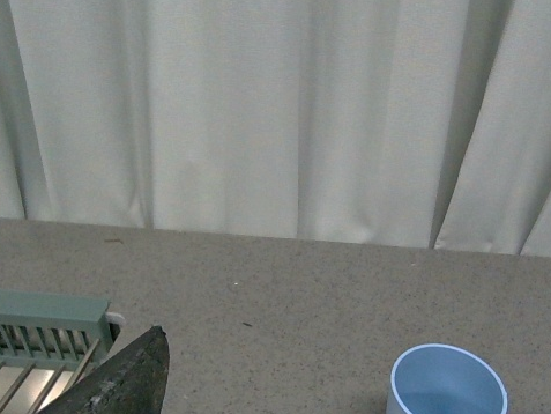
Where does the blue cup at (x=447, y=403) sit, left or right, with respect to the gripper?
Right.

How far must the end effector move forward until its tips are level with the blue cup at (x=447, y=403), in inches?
Approximately 7.1 in.

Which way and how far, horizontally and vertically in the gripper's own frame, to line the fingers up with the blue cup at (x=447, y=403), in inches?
Right 3.8 in, down 8.3 in.

